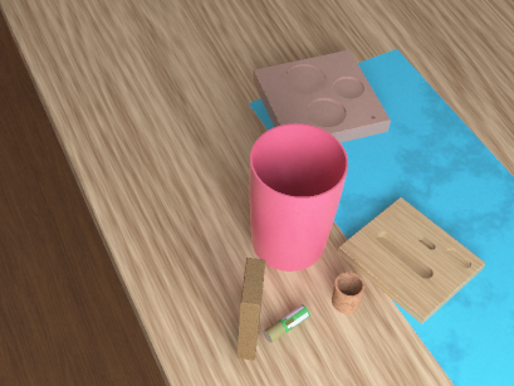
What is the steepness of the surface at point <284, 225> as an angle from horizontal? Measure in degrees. 87°.
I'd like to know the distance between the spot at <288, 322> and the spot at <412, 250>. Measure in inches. 6.4 in.
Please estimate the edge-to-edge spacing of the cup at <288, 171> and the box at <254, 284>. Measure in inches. 2.1 in.
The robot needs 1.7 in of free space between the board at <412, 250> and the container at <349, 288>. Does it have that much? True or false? False.
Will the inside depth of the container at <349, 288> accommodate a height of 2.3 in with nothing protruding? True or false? False.
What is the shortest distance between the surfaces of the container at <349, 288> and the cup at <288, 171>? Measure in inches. 1.5 in.
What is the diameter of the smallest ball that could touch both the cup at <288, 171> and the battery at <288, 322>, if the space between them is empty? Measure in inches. 1.8 in.
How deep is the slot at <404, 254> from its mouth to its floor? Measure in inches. 0.4 in.
